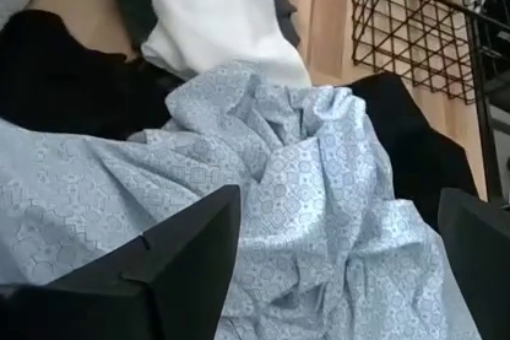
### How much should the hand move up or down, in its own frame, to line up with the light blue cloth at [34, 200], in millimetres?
33 millimeters down

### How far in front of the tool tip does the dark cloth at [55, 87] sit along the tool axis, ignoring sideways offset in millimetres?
approx. 171 millimeters

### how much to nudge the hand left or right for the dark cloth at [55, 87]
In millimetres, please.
183 millimeters left

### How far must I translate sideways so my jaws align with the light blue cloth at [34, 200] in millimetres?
136 millimeters left

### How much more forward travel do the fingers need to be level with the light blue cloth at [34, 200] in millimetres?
approx. 66 millimeters

